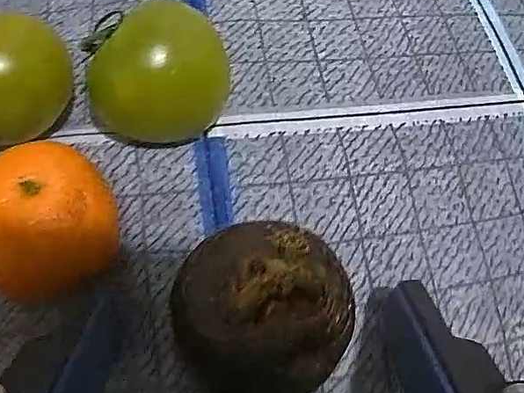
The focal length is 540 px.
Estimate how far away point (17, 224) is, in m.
0.105
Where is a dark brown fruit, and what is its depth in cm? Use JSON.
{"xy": [264, 309], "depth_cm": 10.1}
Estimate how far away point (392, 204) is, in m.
0.139
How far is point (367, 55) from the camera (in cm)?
16.5
